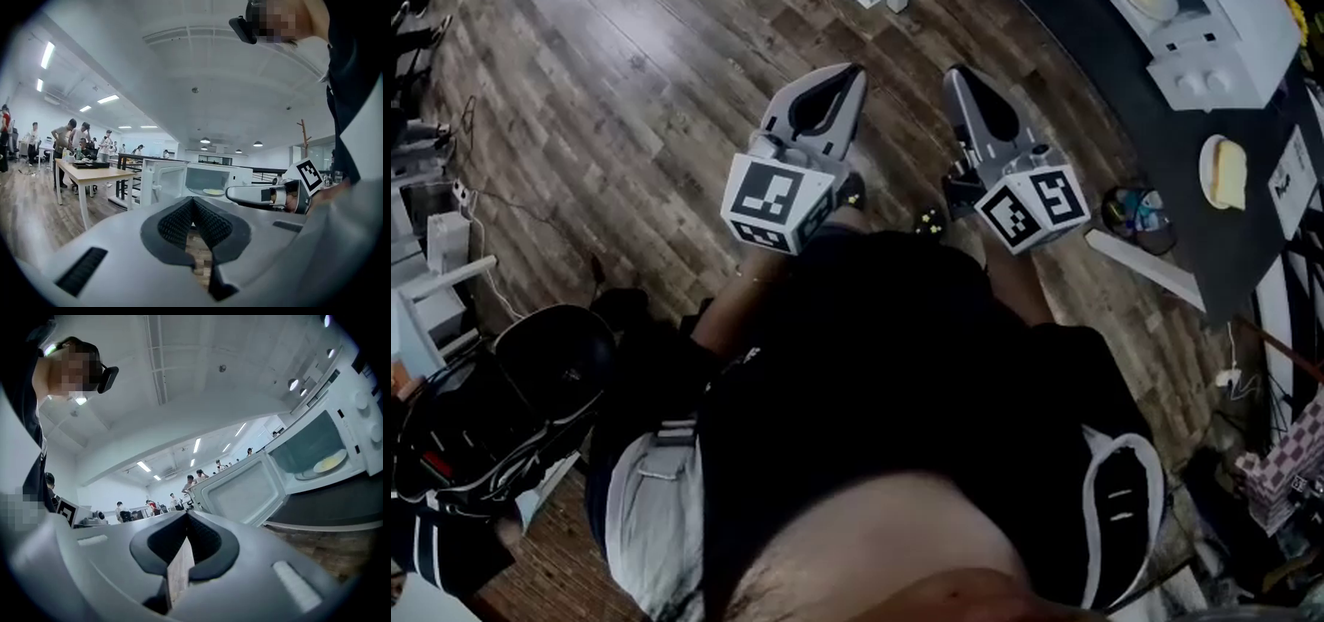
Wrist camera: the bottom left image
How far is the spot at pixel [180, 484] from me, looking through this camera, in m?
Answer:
5.025 meters
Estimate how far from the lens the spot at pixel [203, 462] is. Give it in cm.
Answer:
528.4 centimeters
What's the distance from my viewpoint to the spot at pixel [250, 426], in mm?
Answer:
4299 millimeters
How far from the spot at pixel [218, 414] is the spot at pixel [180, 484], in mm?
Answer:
3930 millimeters
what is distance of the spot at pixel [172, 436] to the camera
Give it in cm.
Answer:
193.5 centimeters
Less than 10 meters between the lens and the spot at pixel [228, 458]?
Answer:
yes
